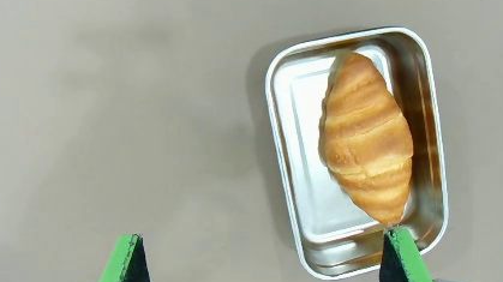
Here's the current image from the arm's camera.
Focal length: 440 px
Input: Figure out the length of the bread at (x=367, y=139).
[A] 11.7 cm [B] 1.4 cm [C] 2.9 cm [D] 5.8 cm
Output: [A]
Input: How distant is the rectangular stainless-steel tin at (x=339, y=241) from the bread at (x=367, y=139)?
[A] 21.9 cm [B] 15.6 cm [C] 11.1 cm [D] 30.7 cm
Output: [C]
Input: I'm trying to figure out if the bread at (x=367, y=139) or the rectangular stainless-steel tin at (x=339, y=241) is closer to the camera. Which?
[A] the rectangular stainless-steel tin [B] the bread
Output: [B]
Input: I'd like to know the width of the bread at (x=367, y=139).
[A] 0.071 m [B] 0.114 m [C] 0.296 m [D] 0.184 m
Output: [A]
